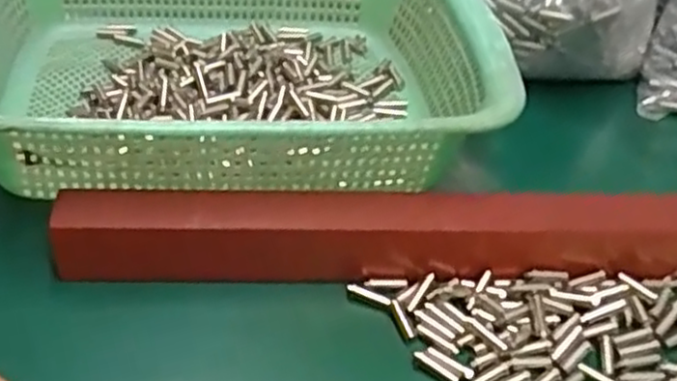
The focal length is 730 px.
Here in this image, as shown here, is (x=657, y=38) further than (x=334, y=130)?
Yes

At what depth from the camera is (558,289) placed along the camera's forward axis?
37.3 cm

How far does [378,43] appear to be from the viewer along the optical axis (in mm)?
511

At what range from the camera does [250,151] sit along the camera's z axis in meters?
0.34

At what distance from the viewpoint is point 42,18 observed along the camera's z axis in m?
0.46

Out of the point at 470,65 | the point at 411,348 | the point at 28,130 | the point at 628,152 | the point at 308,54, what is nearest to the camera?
the point at 28,130

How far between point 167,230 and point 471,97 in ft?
0.58

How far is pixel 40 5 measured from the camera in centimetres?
45.5

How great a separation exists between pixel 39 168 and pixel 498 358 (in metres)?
0.23

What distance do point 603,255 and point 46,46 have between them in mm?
350

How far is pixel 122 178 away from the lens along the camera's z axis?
13.74 inches

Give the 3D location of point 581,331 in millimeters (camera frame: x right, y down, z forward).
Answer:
(111, 64, 358)

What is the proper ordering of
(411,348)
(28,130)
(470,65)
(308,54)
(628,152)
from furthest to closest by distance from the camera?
(628,152) > (308,54) > (470,65) > (411,348) > (28,130)

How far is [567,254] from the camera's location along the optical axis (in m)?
0.38

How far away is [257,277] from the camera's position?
0.35 m

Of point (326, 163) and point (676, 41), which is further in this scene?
point (676, 41)

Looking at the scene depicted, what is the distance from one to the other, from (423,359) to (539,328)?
0.06 meters

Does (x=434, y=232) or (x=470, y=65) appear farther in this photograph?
(x=470, y=65)

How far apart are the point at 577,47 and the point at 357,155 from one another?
7.58 inches

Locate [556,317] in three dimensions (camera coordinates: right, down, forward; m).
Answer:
(0.100, 0.058, 0.360)

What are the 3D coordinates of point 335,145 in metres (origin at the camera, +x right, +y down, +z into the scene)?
(-0.002, -0.022, 0.354)

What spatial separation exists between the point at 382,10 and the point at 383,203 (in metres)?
0.20

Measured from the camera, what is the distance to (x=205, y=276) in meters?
0.35
